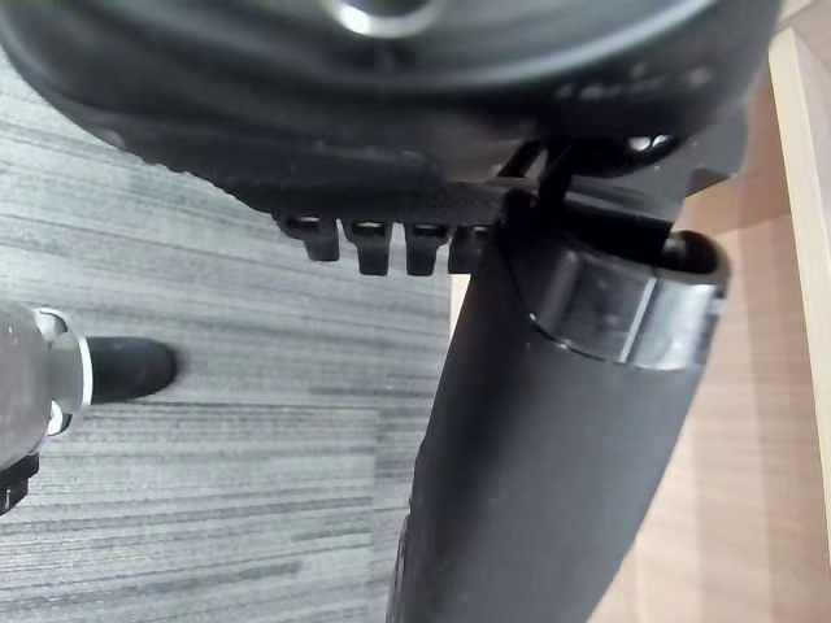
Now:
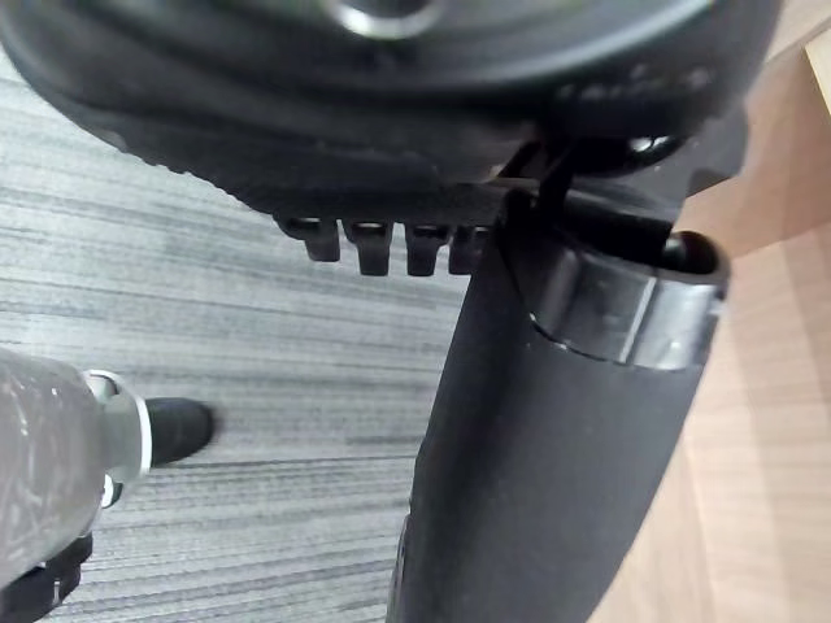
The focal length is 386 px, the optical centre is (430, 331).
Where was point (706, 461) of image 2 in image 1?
hidden
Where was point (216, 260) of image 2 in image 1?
[183, 203]
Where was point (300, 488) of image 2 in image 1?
[261, 431]
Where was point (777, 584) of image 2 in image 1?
[692, 541]
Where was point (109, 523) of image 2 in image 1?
[72, 451]
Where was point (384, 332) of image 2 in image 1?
[352, 289]
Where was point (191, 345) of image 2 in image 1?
[156, 287]
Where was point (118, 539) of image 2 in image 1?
[82, 466]
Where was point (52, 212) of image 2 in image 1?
[14, 141]
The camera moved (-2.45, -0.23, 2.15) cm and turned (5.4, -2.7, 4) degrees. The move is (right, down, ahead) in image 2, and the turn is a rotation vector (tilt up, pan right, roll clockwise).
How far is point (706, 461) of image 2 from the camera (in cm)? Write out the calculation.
Same point in image 1: hidden, so can't triangulate
Depth by eye ≈ 62.5 cm
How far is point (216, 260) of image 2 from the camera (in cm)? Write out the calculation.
Same point in image 1: (183, 203)
Lens distortion: small
With the camera's turn undone = (183, 203) rotated by (-5.4, 2.7, -4) degrees = (207, 261)
Shift in x = 207 − 216 = -9 px, too small to triangulate
Depth by eye ≈ 48.5 cm
